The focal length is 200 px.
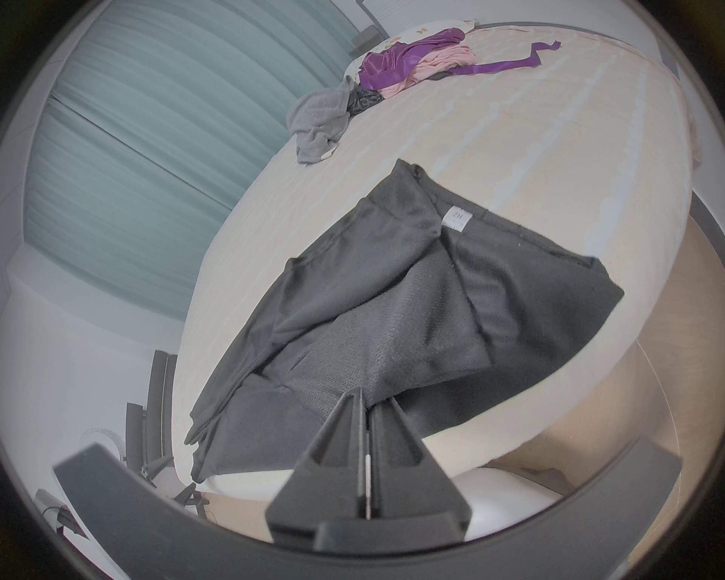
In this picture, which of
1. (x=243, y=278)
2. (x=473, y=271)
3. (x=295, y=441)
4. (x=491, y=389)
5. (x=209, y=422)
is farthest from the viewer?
(x=243, y=278)

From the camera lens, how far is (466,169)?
148 millimetres

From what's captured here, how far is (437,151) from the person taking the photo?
7.01 inches

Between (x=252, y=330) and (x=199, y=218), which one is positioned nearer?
(x=252, y=330)

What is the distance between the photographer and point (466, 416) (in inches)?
3.50

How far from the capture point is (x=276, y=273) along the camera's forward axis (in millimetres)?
280

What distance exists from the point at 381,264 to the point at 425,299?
0.04 meters

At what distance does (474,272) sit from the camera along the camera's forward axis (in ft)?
0.36

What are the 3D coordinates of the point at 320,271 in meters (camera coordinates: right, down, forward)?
(-0.043, -0.019, 0.197)

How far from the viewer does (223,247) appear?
2.292 ft

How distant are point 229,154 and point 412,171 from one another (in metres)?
1.62

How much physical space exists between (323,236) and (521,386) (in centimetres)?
21.8

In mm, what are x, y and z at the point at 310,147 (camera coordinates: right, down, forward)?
(-106, -291, 340)

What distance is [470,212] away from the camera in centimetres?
13.0

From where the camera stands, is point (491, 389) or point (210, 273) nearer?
point (491, 389)

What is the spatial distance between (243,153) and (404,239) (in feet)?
5.41

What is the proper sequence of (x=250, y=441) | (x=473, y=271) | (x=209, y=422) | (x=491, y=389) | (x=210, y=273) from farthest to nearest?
1. (x=210, y=273)
2. (x=209, y=422)
3. (x=250, y=441)
4. (x=473, y=271)
5. (x=491, y=389)

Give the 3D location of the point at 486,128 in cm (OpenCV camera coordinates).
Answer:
(13.3, -17.2, 14.8)

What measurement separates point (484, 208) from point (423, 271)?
7.3 cm

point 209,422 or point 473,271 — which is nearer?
point 473,271

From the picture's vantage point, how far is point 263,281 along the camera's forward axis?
30.1cm

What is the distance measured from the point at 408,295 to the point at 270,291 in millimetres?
187

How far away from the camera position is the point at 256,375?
20.3 cm
